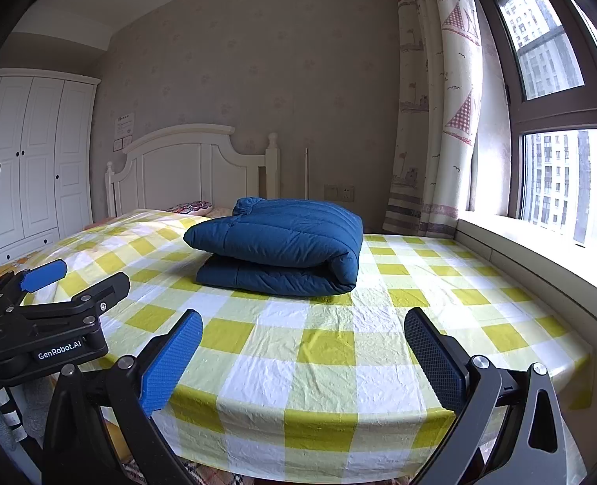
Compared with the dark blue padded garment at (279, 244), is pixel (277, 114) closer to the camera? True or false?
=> False
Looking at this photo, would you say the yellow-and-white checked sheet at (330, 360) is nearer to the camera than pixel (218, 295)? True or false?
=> True
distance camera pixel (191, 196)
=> Approx. 147.3 centimeters
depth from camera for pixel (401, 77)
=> Approx. 94.5 centimeters
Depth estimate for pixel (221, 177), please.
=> Approx. 141.1 centimeters
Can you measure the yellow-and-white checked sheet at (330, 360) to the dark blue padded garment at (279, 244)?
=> Approx. 15.7 centimeters
